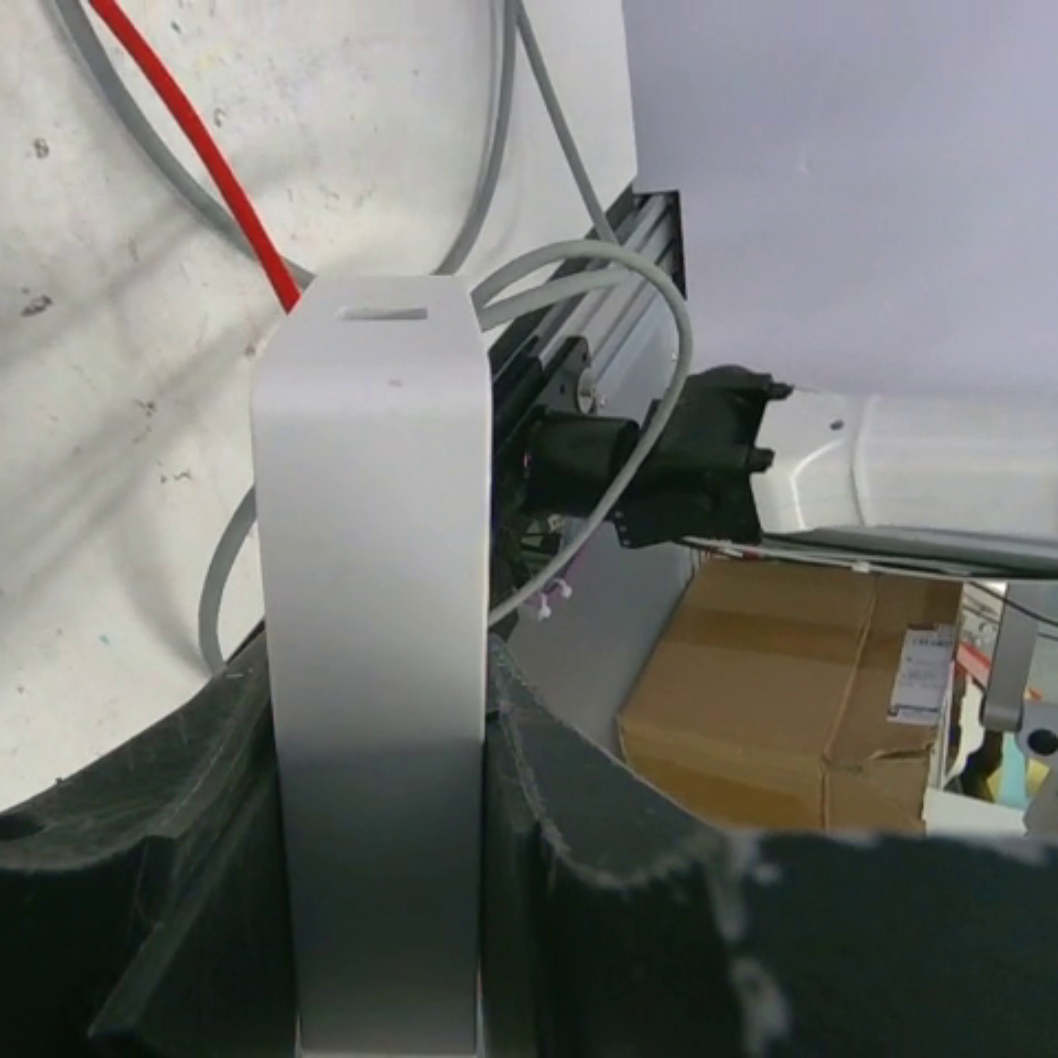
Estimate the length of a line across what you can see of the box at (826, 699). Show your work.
Physical size ≈ 25.1 cm
Edges: (638, 685), (950, 709)
Size in pixels = sqrt((950 - 638)^2 + (709 - 685)^2) = 313 px
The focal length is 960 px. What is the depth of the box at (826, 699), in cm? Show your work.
Distance = focal length * physical size / size in pixels = 960 * 25.1 / 313 = 77.0 cm
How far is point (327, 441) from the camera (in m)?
0.088
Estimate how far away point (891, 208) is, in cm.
67.6
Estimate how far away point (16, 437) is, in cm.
28.2
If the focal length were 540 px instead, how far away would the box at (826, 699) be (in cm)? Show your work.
Distance = focal length * physical size / size in pixels = 540 * 25.1 / 313 = 43.3 cm
